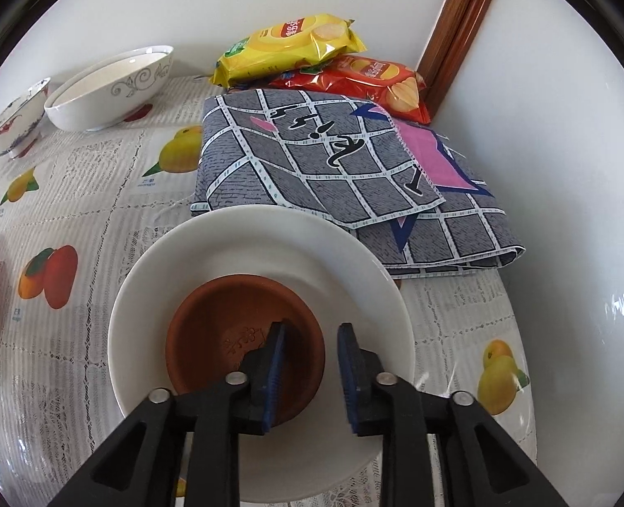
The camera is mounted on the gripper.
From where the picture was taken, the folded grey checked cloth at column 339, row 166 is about 187 mm away.
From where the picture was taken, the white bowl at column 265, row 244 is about 115 mm away.
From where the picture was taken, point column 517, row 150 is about 261 mm away.
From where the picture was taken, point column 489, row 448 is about 43 mm away.
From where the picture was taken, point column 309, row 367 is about 101 mm away.
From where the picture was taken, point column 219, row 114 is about 164 mm away.
